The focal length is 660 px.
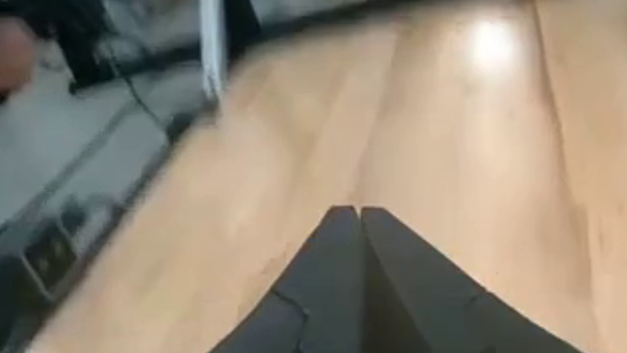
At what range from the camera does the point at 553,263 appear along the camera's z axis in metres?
0.332

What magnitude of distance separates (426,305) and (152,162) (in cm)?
56.8

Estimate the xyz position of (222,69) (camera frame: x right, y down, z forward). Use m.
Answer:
(-0.102, -0.120, 0.727)

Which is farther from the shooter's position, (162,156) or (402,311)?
(162,156)

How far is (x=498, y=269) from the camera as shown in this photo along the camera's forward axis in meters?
0.343

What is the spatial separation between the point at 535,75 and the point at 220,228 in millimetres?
263

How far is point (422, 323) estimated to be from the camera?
7.1 cm

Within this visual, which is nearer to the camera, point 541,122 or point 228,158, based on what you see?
point 541,122

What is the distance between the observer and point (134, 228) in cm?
51.3

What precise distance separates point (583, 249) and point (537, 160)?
88 millimetres

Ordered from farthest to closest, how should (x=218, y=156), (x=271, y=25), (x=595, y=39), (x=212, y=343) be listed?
(x=271, y=25) > (x=218, y=156) > (x=595, y=39) > (x=212, y=343)

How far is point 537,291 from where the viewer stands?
0.321m

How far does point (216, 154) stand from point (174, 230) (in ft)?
0.356

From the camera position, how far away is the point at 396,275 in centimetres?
8.2

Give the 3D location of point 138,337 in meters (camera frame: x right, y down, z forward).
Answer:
(-0.105, 0.095, 0.396)

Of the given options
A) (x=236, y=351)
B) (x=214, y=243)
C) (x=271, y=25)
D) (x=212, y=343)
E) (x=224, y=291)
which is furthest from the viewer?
(x=271, y=25)

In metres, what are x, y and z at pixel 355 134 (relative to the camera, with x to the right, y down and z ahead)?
(0.033, -0.034, 0.520)

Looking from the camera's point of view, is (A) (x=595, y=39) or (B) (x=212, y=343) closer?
(B) (x=212, y=343)

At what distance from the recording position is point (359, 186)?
17.80 inches

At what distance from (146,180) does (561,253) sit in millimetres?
369

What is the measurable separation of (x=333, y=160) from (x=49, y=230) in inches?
8.26

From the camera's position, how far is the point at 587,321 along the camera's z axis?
0.297m

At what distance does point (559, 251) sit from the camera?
0.338 m
